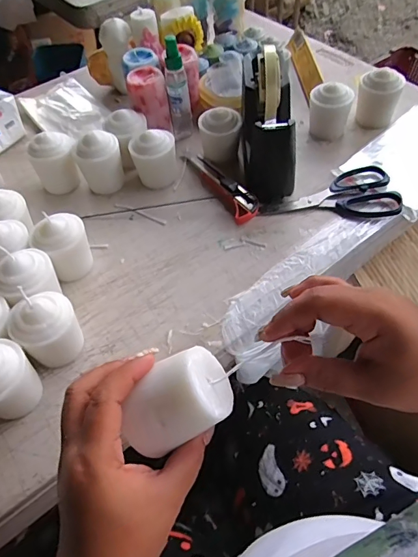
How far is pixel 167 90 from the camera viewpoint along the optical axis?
0.57 m

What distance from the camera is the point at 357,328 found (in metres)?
0.24

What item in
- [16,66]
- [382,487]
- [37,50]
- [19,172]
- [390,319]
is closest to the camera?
[390,319]

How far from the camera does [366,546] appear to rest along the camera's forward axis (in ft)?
0.81

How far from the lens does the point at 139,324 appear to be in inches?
17.17

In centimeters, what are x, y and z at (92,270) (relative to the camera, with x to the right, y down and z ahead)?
(-13.3, -0.9, 48.4)

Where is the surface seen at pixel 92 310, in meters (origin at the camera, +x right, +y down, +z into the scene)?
(-0.124, 0.034, 0.452)

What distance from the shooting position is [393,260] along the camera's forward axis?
1.932 feet

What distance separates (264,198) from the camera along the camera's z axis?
0.52 meters

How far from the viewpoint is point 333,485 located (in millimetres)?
437

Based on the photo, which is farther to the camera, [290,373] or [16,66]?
[16,66]

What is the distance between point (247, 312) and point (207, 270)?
2.78 inches

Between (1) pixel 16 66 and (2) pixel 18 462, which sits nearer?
(2) pixel 18 462

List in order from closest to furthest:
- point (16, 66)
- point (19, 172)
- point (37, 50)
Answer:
1. point (19, 172)
2. point (16, 66)
3. point (37, 50)

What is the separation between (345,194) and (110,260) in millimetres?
296

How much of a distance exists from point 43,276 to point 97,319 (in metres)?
0.07

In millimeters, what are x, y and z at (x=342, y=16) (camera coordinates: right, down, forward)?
(777, -1522, 2459)

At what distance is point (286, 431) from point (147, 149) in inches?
14.79

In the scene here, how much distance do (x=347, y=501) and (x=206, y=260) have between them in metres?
0.29

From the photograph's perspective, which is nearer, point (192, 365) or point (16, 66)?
point (192, 365)

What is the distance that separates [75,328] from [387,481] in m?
0.35

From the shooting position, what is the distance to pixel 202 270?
47.3 centimetres

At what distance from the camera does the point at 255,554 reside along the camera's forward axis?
0.38 m
